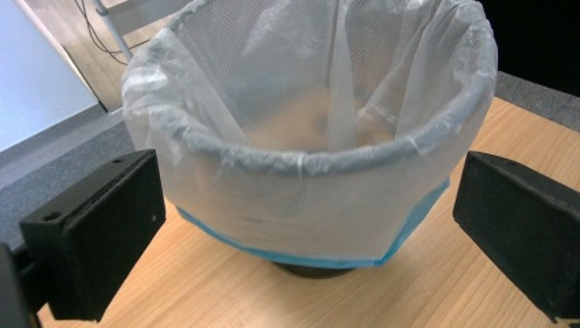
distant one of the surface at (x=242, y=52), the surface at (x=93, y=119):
surface at (x=93, y=119)
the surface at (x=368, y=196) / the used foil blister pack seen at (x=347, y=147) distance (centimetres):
Not visible.
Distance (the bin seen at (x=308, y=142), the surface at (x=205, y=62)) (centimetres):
18
